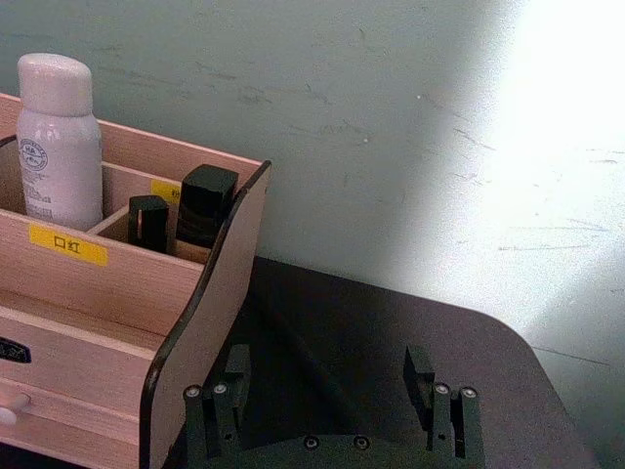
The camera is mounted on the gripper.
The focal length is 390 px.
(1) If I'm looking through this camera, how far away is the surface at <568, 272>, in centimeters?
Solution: 43 cm
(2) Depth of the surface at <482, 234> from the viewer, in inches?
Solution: 16 in
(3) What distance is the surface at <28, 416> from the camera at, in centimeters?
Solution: 22 cm
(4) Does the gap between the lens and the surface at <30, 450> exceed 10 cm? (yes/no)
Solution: yes
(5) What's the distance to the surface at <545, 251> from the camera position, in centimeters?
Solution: 42 cm
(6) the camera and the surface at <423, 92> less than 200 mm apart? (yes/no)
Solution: no
